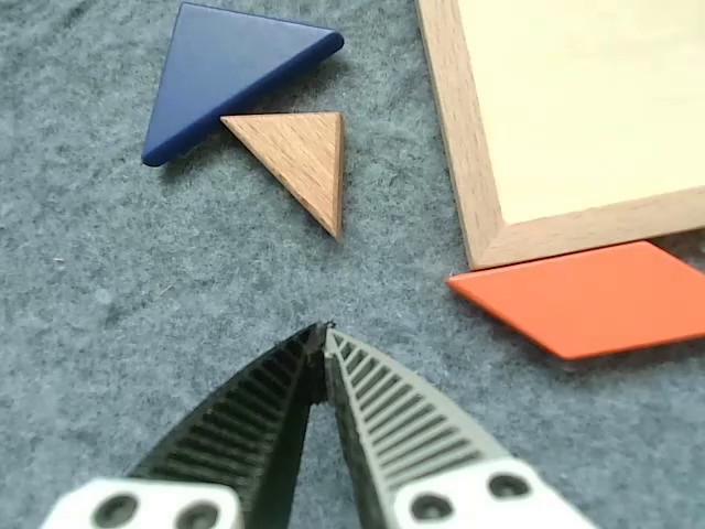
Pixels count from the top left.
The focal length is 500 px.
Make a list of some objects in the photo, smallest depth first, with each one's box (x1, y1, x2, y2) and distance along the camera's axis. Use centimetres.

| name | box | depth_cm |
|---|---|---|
| orange parallelogram block | [447, 241, 705, 359] | 11.8 |
| wooden framed tray | [417, 0, 705, 268] | 12.8 |
| wooden triangle block | [220, 112, 343, 239] | 13.3 |
| blue triangle block | [142, 2, 344, 166] | 13.7 |

